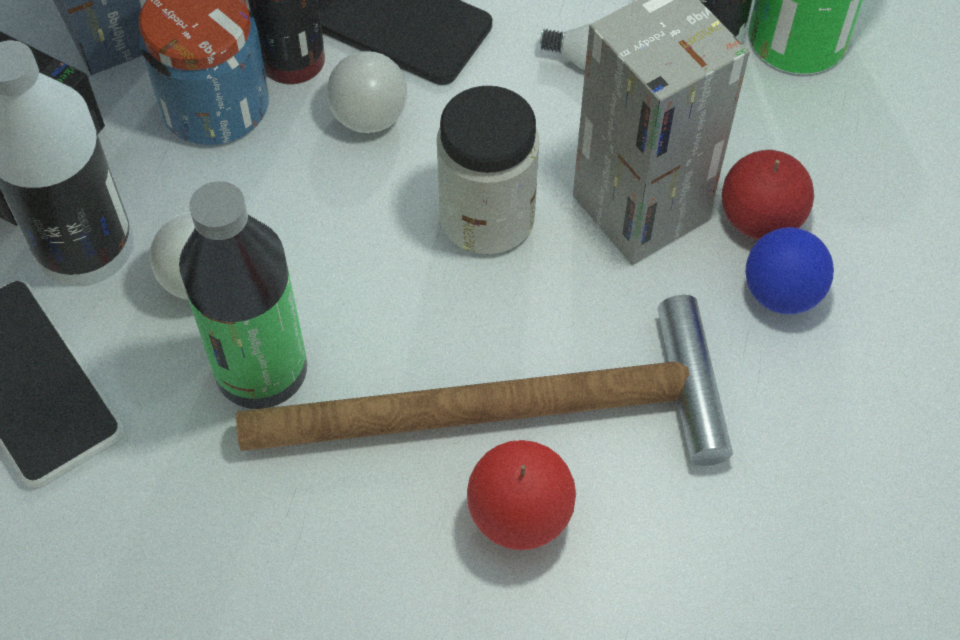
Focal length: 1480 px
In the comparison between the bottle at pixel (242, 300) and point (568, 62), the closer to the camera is the bottle at pixel (242, 300).
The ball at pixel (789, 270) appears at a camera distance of 0.943 m.
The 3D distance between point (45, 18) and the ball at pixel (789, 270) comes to 0.584 m.
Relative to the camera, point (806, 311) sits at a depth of 0.988 m.
